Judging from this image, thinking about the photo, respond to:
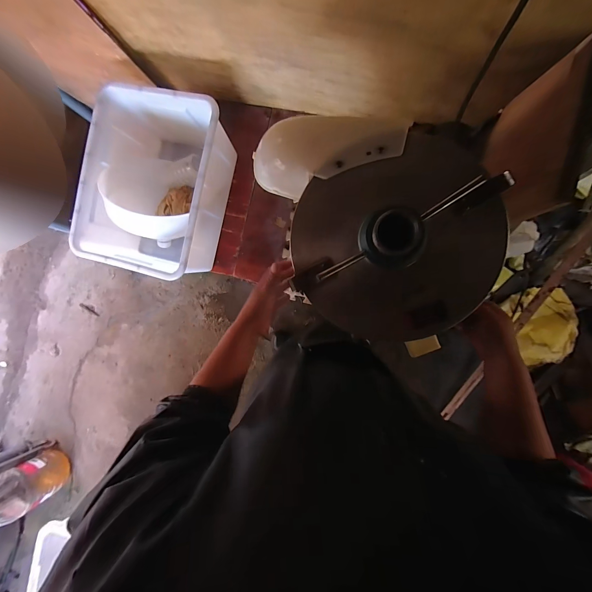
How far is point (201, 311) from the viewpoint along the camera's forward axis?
1555mm

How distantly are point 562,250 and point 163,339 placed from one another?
1877 mm

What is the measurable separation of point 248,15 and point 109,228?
791mm

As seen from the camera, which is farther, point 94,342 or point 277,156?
point 94,342

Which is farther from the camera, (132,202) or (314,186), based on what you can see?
(132,202)

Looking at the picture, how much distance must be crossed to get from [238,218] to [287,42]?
0.568 meters

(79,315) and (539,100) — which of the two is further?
(79,315)

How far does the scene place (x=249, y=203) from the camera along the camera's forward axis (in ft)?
3.692

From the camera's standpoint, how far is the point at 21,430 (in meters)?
1.622

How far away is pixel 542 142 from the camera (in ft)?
1.954

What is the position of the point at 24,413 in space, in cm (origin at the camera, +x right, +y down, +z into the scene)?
(-155.9, 67.6, 162.1)

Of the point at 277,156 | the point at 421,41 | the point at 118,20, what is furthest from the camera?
the point at 118,20

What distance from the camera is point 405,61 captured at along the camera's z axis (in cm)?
70.3

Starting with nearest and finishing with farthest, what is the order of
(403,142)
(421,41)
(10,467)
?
1. (403,142)
2. (421,41)
3. (10,467)

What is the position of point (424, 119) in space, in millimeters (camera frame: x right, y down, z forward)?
(396, -545, 867)

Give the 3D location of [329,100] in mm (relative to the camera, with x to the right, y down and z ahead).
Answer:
(111, -650, 935)

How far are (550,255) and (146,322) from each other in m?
1.927

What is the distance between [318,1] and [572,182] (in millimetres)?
595

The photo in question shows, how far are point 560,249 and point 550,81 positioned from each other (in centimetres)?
66.2

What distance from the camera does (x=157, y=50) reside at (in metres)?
0.911

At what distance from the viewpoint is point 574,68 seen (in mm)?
521

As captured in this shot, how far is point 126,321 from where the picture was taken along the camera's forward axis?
1611 mm

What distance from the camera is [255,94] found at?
101.1cm
